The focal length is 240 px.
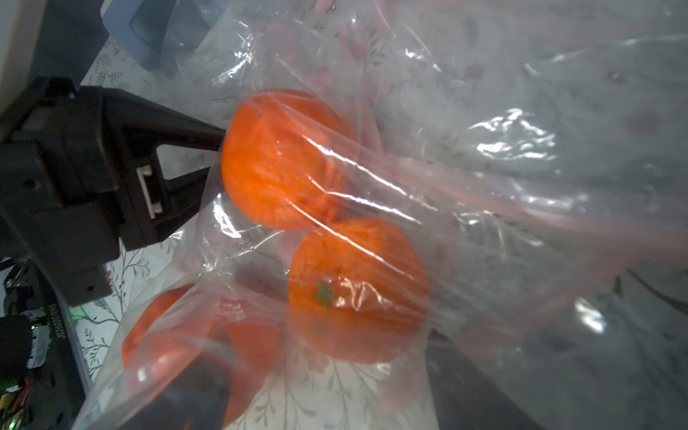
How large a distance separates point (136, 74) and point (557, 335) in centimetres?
44.5

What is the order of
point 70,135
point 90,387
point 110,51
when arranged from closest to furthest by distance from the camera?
point 70,135 → point 90,387 → point 110,51

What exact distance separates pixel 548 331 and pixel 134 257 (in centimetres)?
30.8

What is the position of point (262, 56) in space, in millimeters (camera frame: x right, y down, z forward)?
(-63, -129, 215)

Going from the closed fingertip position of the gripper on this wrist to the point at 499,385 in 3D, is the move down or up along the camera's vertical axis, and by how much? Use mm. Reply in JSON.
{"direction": "down", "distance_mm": 25}

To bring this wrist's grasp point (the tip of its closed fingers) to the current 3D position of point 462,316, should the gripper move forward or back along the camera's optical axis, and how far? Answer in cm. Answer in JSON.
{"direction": "forward", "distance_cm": 2.7}

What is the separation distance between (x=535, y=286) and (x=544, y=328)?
0.057 feet

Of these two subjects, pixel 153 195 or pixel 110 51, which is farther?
pixel 110 51

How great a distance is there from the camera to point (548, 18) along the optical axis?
13.4 centimetres

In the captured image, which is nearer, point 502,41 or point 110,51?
point 502,41

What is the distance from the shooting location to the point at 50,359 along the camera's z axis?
0.739ft

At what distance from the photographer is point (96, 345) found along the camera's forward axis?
22.2cm

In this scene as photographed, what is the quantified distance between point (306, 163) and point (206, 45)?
226mm

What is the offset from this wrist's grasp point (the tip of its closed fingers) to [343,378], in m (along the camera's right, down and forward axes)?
(0.005, 0.039, 0.042)

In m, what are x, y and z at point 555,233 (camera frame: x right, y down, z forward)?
(0.106, 0.010, 0.115)

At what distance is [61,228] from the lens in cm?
9.5

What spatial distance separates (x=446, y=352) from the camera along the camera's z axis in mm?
81

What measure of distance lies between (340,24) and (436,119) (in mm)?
110

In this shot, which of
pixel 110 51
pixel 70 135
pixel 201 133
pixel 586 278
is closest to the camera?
pixel 70 135

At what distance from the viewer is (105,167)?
95 mm

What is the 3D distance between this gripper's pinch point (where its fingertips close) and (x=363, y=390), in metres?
0.06

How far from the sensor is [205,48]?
0.826ft

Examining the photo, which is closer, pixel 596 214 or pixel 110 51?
pixel 596 214

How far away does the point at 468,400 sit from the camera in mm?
69

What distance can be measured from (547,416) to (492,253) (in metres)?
0.07

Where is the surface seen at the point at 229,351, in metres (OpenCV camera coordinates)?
(-0.041, 0.052, 0.096)

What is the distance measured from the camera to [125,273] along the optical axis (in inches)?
8.92
